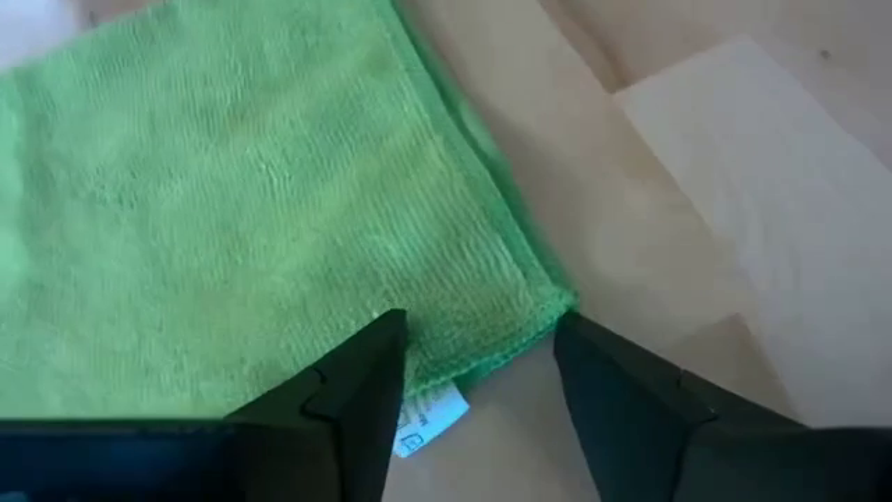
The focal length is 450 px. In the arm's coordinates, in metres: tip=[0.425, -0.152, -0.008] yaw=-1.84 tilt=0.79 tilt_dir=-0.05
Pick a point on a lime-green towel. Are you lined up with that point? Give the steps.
Lime-green towel: at (255, 190)
Where the gripper would land, going straight down: (493, 338)
Gap right in the picture ≈ -0.074 m
Gap up in the picture ≈ 0.050 m
Picture right, in the arm's axes = (cos(yaw), sin(yaw)) = (cos(-1.84), sin(-1.84)) = (-0.266, -0.964)
Picture up, in the arm's axes = (-sin(yaw), cos(yaw)) = (0.964, -0.266)
Move = gap right × picture right + gap up × picture up = -0.074 × (-0.266, -0.964) + 0.050 × (0.964, -0.266) = (0.068, 0.058) m
Target = tip + move = (0.425, -0.152) + (0.068, 0.058) = (0.493, -0.094) m
Length of the move = √(0.068² + 0.058²) = 0.089 m
Lined up (within 0.02 m)? 0.089 ≥ 0.02, so no
